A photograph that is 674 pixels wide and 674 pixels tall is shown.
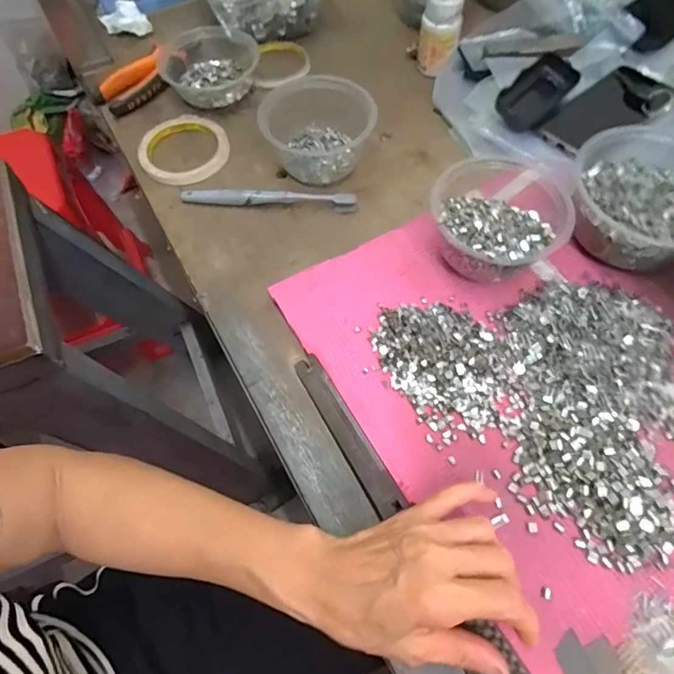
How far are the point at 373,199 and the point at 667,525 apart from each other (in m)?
0.374

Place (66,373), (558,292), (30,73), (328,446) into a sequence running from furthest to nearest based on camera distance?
(30,73)
(66,373)
(558,292)
(328,446)

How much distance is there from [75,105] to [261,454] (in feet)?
3.705

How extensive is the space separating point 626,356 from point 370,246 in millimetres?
237

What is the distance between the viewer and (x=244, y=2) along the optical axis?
586mm

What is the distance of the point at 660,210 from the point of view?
420mm

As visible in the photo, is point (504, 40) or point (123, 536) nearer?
point (123, 536)

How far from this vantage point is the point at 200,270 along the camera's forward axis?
0.460 meters

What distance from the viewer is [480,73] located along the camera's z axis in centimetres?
58.2

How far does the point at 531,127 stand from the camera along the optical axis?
51.6 cm

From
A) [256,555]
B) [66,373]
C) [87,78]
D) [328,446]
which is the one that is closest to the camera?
[256,555]

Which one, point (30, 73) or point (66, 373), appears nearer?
point (66, 373)

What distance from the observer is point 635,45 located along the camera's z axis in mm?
573

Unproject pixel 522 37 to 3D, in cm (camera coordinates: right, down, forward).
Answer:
(22.5, -36.4, 58.4)

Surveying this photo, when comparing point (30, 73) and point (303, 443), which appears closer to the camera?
point (303, 443)

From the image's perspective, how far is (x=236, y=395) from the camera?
3.525 feet

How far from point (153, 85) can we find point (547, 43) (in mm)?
477

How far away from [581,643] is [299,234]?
1.306 ft

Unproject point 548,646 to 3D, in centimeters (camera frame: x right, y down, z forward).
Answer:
(13.4, 19.7, 30.6)

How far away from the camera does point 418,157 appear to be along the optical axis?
20.73 inches

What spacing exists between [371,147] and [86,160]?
1266 mm

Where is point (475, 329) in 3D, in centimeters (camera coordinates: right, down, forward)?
(11.7, -0.6, 40.3)

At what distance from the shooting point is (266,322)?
43.5 cm
